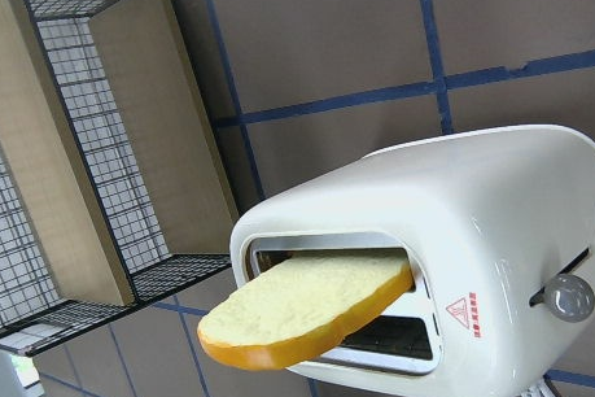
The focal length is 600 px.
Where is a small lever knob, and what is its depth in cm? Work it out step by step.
Pixel: (567, 295)
Edges: (543, 298), (594, 298)
Size in pixels = 594 - 543 = 51 px
Actual size ~ 2.3 cm
Distance = focal length * actual size / size in pixels = 600 * 2.3 / 51 = 27.1 cm
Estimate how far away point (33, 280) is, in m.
0.653
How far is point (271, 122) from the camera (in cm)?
58.4
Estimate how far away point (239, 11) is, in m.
0.556
